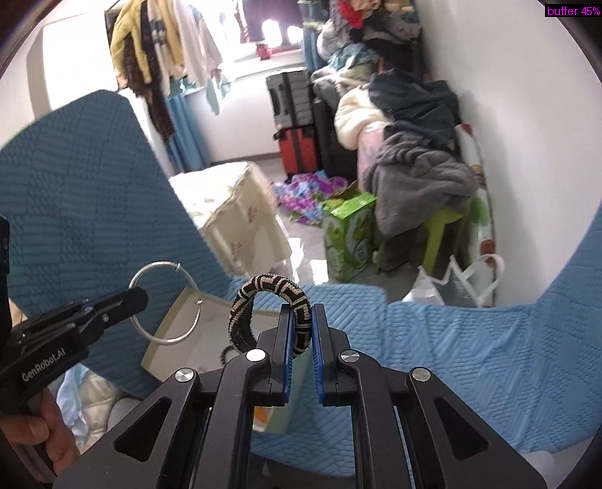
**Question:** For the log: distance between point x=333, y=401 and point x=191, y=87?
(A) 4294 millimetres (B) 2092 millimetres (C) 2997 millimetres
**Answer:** (B) 2092 millimetres

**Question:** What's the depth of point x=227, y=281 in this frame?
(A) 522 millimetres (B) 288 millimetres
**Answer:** (A) 522 millimetres

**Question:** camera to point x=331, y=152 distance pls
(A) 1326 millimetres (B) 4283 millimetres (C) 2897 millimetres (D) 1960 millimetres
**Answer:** (A) 1326 millimetres

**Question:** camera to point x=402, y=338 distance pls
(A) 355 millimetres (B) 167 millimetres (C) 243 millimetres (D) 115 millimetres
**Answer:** (A) 355 millimetres

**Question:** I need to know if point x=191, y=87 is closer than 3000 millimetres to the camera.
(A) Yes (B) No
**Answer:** (A) Yes

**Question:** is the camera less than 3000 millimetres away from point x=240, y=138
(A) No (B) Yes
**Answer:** (B) Yes

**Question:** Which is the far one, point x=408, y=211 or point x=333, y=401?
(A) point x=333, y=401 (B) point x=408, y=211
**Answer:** (B) point x=408, y=211

